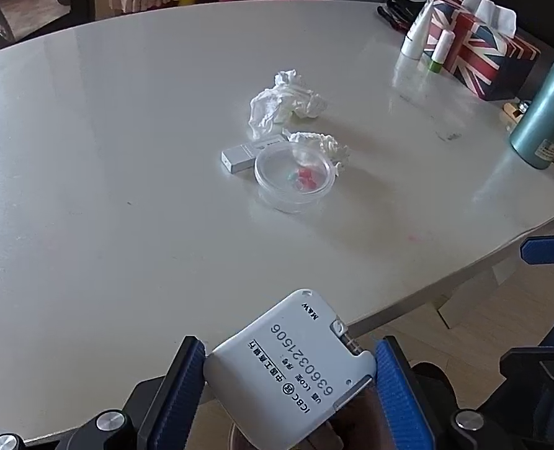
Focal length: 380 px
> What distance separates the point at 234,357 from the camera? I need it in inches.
Approximately 4.6 in.
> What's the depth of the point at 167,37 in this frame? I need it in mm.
Approximately 449 mm.
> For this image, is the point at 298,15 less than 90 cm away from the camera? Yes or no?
Yes.
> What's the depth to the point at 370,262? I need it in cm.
Approximately 27.2 cm.
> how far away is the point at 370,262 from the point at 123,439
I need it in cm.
Approximately 22.7 cm.
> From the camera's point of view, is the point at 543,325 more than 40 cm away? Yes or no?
Yes.
